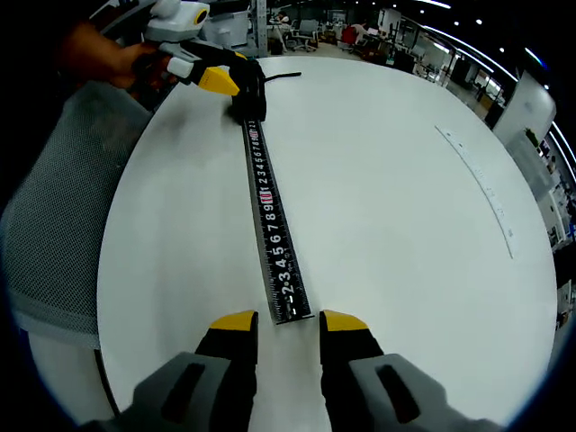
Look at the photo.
<question>What's the camera depth reading for point x=139, y=243?</question>
<answer>Close to 149 mm.</answer>
<question>Is point x=274, y=144 less than 100 mm out from the lens? True or false?</question>
<answer>false</answer>
<question>Can you tell if point x=295, y=128 is closer to the camera than point x=387, y=101? True or false?</question>
<answer>true</answer>
<question>How far is point x=182, y=235 from where the picture was taken?</question>
<answer>I'd estimate 155 mm.</answer>
<question>How far away does point x=163, y=202 sit from the point where this was shot?</question>
<answer>The depth is 172 mm.</answer>
<question>What's the range from the camera to point x=286, y=279?</question>
<answer>Estimated at 126 mm.</answer>
<question>Estimate the distance that separates point x=163, y=202 and point x=182, y=235.</question>
<answer>Somewhere around 53 mm.</answer>
